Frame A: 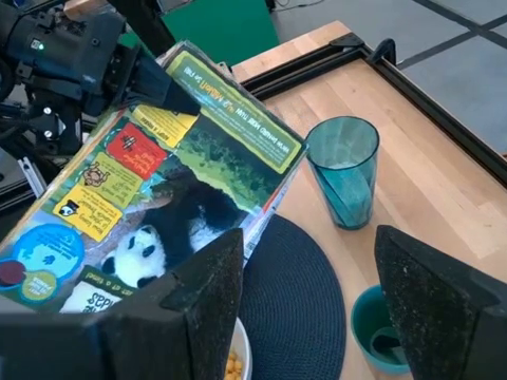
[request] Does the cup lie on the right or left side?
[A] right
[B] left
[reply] [A] right
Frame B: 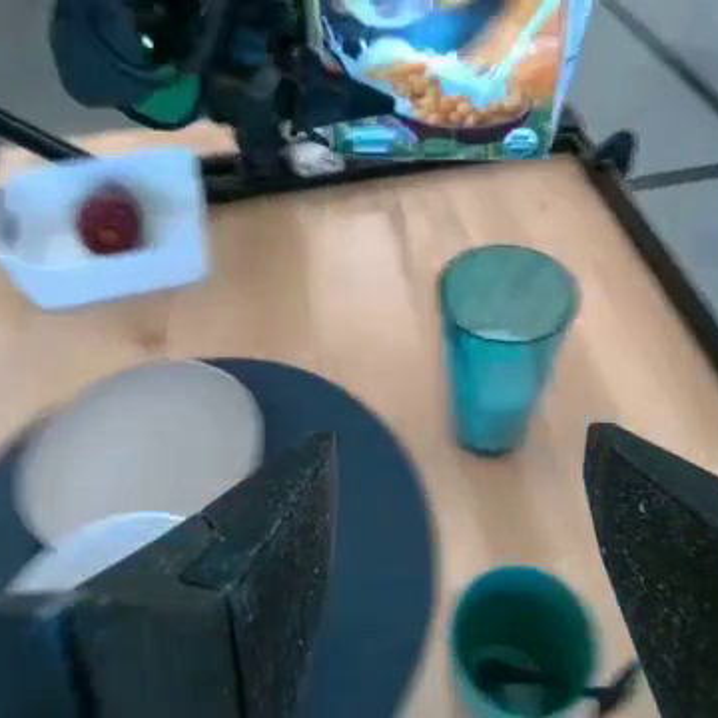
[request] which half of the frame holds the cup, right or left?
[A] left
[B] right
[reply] [B] right
